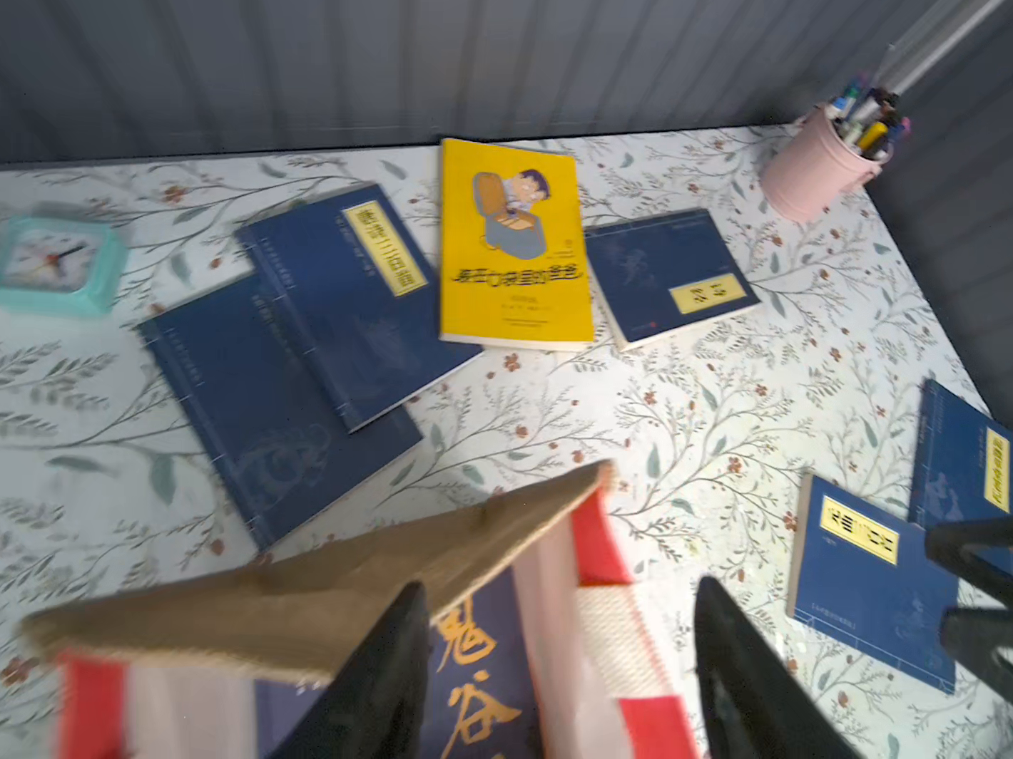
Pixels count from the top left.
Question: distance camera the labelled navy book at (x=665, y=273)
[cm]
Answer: 53 cm.

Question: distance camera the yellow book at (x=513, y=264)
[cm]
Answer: 47 cm.

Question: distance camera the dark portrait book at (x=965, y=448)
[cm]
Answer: 57 cm.

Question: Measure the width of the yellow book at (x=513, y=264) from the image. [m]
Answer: 0.14 m, roughly.

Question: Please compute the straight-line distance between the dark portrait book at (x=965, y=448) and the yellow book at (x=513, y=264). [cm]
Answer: About 57 cm apart.

